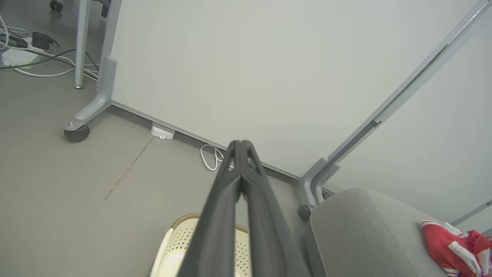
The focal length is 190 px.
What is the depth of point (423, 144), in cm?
84.3
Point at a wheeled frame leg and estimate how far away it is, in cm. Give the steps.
Location: (75, 132)
Endpoints: (70, 140), (115, 67)
Span in pixels = sqrt((115 - 70)^2 + (140 - 67)^2) = 86 px
Physical span ≈ 28.3 cm
Distance from the camera = focal length * physical span / span in pixels = 190 * 28.3 / 86 = 62.5 cm
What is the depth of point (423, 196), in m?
1.043
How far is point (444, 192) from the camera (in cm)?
102.6
